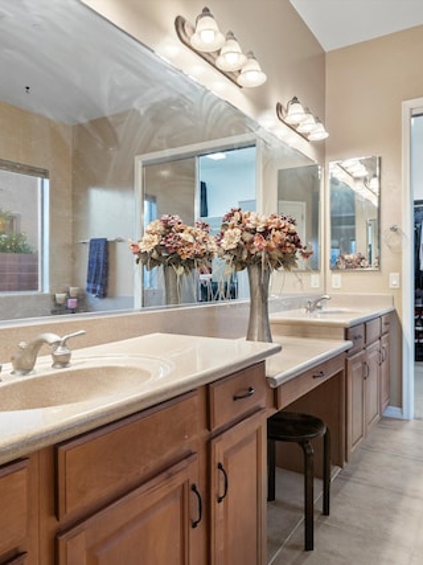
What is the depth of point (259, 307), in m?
1.87
